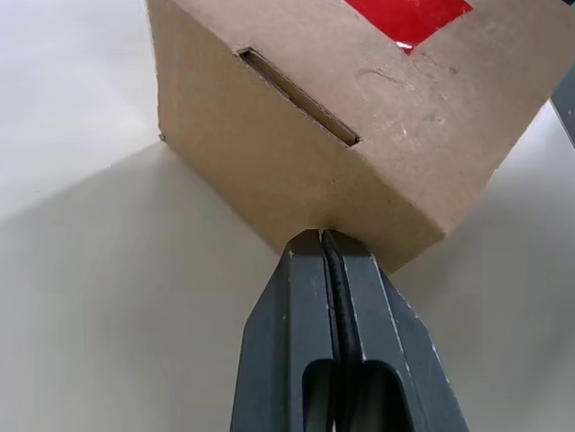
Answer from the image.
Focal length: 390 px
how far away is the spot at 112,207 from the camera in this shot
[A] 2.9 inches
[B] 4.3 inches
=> [B] 4.3 inches
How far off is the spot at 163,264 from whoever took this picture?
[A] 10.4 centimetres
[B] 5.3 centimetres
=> [A] 10.4 centimetres
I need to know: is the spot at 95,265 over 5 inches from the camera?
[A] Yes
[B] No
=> [B] No
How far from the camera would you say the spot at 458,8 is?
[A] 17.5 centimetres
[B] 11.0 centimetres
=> [B] 11.0 centimetres
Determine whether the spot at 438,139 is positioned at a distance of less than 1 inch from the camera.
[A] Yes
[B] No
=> [B] No
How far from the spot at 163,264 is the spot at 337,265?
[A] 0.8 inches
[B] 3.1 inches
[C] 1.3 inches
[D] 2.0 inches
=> [D] 2.0 inches
